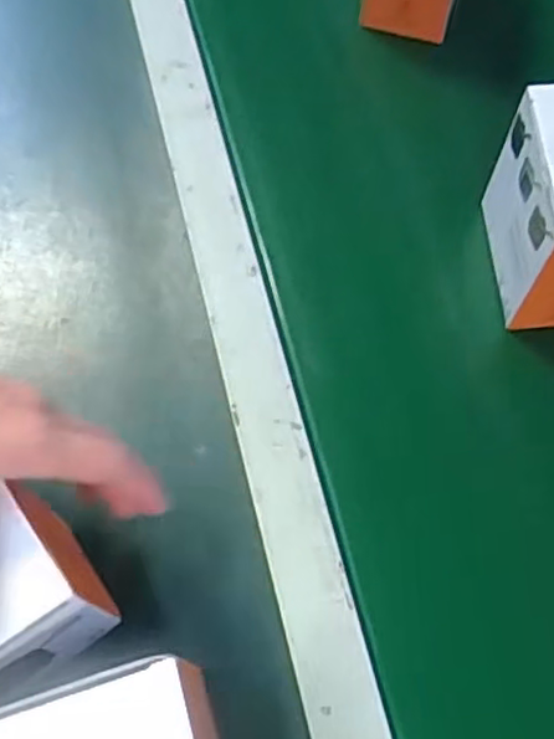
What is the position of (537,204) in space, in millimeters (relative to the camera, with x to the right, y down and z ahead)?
(140, -89, 427)

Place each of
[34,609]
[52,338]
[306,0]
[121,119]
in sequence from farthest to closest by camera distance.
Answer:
[306,0], [121,119], [52,338], [34,609]

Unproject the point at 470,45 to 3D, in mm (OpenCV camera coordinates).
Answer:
(155, -261, 637)

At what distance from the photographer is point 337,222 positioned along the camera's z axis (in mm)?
570

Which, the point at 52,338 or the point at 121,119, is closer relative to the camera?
the point at 52,338

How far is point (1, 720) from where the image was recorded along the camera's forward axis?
0.319 metres

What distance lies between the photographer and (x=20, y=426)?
1.067 feet

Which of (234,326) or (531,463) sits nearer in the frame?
(234,326)

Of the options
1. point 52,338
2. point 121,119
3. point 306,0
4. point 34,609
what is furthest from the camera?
point 306,0

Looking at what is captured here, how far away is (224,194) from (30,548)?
0.909 ft

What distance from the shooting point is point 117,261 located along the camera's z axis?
1.697ft

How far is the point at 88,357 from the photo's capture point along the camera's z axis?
496 millimetres

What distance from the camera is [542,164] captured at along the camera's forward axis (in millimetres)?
426

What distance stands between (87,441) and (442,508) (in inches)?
12.42

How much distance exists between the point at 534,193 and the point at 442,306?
0.388 ft

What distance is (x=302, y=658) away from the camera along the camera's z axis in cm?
42.9

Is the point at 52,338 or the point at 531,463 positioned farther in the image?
the point at 531,463

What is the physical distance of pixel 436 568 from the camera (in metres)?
0.592

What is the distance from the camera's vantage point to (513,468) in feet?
1.862

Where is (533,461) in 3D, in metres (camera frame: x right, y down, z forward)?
(0.180, 0.064, 0.564)

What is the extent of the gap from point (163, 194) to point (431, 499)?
11.09 inches

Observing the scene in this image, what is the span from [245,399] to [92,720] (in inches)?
8.15

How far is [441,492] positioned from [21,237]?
0.332 metres
